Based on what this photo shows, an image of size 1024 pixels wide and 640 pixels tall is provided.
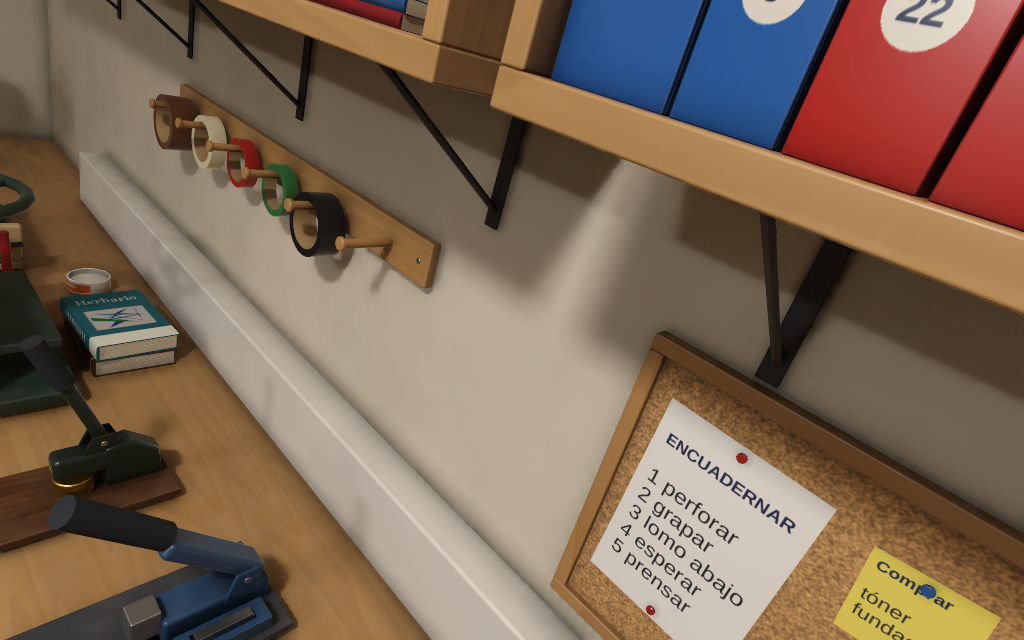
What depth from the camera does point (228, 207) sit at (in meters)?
1.114

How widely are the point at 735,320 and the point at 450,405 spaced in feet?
1.269

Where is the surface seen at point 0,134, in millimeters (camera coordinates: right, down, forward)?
(-1662, -603, 1889)

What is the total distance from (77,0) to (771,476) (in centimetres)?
206.7

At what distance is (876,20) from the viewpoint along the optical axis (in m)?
0.205

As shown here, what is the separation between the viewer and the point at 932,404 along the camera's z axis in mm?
396

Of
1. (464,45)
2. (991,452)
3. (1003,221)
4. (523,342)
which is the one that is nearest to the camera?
(1003,221)

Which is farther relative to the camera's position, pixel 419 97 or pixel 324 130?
pixel 324 130

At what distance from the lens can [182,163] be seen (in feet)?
4.074

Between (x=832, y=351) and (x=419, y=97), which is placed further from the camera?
(x=419, y=97)

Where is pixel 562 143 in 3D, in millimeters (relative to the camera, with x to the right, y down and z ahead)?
(50, -174, 573)

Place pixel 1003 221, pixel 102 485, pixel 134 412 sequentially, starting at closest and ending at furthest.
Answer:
pixel 1003 221 < pixel 102 485 < pixel 134 412

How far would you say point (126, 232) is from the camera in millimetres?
1369

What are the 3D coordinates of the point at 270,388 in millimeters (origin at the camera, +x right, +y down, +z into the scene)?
(-395, 112, 951)

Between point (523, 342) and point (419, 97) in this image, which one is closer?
point (523, 342)

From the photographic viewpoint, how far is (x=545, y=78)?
293 millimetres

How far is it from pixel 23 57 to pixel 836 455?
8.072 ft

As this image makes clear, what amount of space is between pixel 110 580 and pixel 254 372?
1.214 feet

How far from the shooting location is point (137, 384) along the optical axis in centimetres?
100.9

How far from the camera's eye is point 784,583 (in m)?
0.469

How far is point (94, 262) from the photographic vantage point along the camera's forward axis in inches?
52.61

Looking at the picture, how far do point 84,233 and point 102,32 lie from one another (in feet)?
1.718

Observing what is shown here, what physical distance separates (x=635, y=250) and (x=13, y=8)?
2.235 metres
